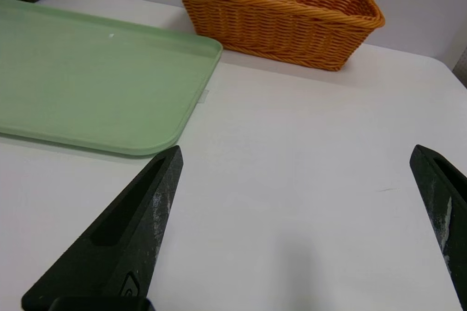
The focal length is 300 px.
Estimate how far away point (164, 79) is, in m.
0.356
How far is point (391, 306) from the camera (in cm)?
19.7
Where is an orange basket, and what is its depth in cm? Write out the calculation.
Location: (307, 32)
Edge pixels: (202, 35), (368, 35)
Apparent span = 368 - 202 = 166 px
Actual span ≈ 23.6 cm
Distance = focal length * actual span / apparent span = 300 * 23.6 / 166 = 42.7 cm
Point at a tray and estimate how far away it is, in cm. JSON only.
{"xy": [89, 81], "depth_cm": 32.9}
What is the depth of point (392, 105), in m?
0.408
